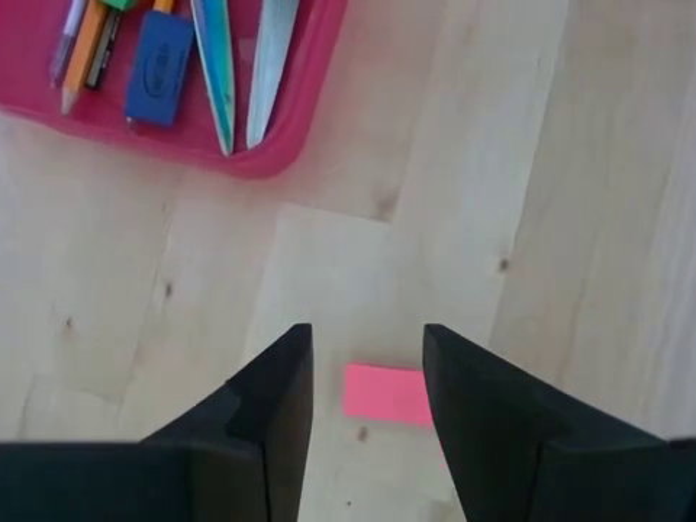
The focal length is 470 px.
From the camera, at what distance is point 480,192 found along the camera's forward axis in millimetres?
184

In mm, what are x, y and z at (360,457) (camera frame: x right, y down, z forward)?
(5, 76, 180)

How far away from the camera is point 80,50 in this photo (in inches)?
7.87

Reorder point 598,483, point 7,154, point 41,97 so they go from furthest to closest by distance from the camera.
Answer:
point 7,154
point 41,97
point 598,483

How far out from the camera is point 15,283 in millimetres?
209

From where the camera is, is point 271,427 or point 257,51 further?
point 257,51

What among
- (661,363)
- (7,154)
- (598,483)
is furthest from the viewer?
(7,154)

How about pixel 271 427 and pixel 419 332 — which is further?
pixel 419 332

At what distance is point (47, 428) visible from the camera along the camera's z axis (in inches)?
7.86

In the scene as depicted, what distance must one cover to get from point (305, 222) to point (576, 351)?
0.373ft

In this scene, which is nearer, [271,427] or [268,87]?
[271,427]

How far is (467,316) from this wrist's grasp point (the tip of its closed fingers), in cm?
8.1

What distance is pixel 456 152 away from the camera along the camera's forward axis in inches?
7.37

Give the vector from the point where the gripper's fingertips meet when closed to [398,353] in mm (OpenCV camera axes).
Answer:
(14, 16, 73)

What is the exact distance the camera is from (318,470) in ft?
0.597

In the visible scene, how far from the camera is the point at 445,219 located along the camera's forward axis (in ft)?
0.607

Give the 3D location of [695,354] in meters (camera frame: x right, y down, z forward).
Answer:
(0.122, 0.033, 0.168)

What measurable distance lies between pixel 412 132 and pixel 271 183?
0.061 m

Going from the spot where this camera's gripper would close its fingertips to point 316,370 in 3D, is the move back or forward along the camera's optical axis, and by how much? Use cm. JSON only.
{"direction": "forward", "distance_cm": 7.6}

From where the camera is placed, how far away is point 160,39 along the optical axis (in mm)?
198

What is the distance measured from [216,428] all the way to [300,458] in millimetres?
34

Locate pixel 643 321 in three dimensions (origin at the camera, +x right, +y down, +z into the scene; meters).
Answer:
(0.106, 0.022, 0.172)

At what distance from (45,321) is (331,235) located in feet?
0.446

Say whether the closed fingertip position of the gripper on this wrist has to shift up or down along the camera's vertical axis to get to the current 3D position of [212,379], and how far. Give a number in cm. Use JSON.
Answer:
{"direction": "down", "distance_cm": 2.9}

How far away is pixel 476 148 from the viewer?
0.611 feet

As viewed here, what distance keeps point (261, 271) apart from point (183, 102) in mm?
83

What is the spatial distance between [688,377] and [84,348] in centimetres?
23.8
